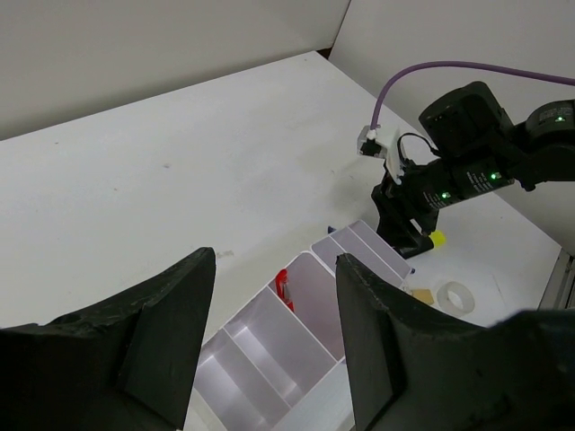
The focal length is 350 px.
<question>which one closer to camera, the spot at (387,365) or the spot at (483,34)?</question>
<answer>the spot at (387,365)</answer>
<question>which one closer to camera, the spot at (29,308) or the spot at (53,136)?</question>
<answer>the spot at (29,308)</answer>
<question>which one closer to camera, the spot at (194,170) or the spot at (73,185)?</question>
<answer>the spot at (73,185)</answer>
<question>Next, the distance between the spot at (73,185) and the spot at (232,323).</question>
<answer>295 mm</answer>
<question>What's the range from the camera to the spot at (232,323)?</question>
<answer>340 mm</answer>
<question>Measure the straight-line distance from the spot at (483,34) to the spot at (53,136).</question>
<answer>765 mm</answer>
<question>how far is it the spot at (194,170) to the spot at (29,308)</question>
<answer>271 mm</answer>
